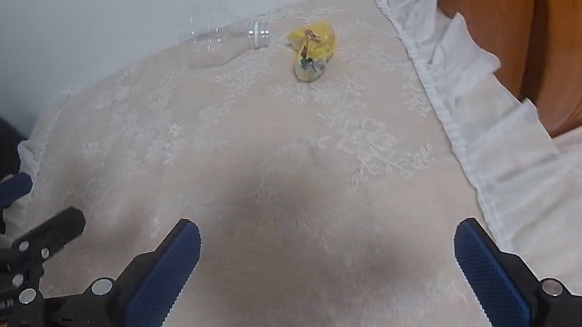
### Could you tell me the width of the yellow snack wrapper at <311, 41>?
4.0 centimetres.

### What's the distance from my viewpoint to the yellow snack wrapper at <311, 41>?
30.1 centimetres.

